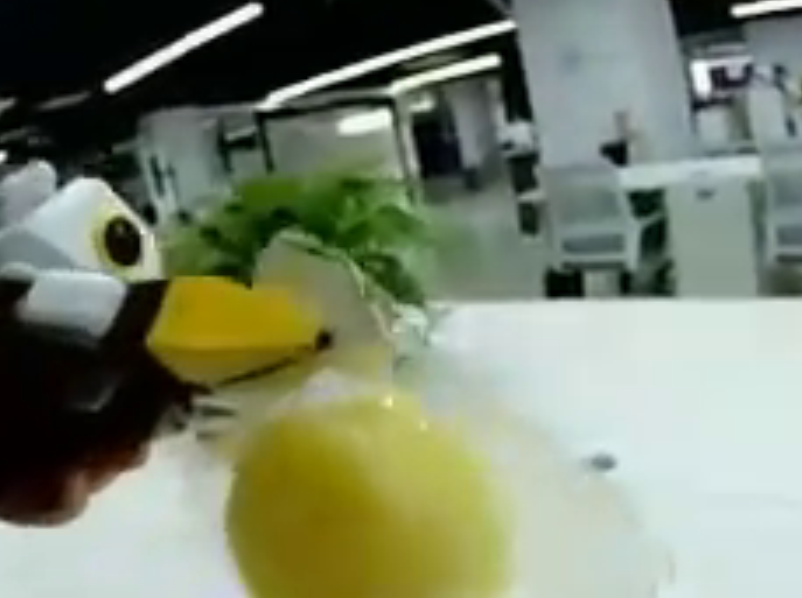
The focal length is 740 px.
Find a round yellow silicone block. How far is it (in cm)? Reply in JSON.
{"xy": [369, 526], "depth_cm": 16.6}
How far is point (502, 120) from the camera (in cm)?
566.3
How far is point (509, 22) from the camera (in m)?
5.515
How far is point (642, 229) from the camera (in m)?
3.303
